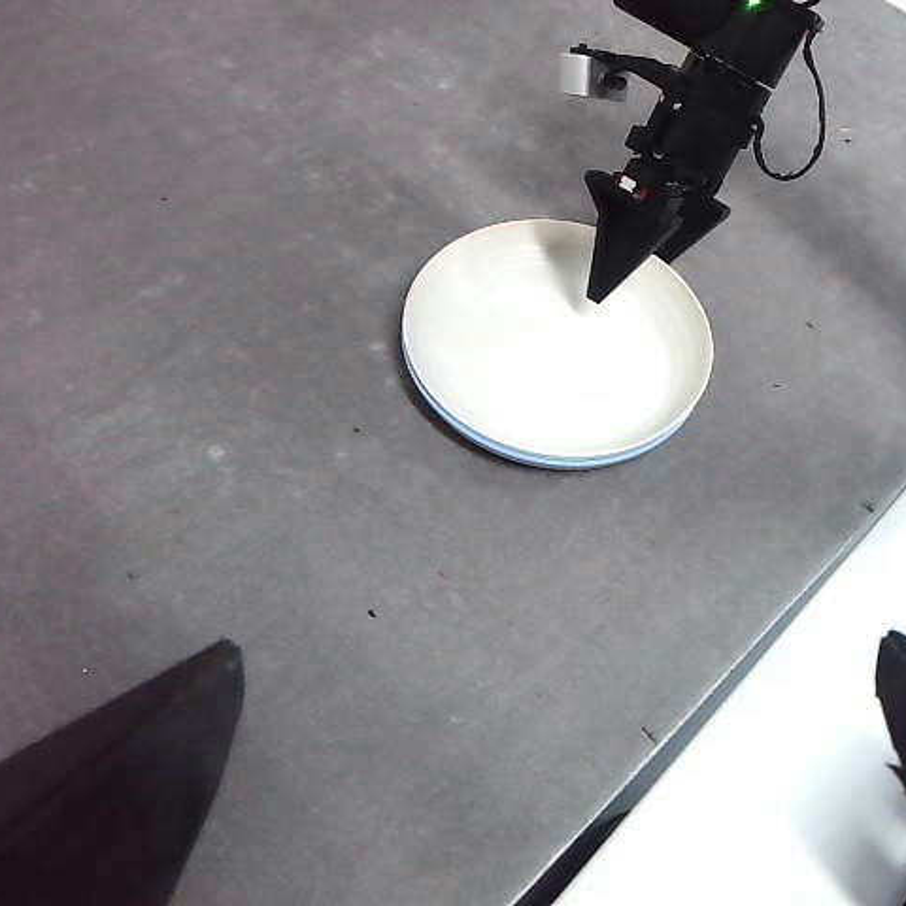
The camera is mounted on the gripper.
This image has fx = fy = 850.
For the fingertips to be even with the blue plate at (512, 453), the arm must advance 37.3 cm.
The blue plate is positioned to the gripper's left.
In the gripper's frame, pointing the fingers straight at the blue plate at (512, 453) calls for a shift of 3.2 cm left and 10.8 cm down.
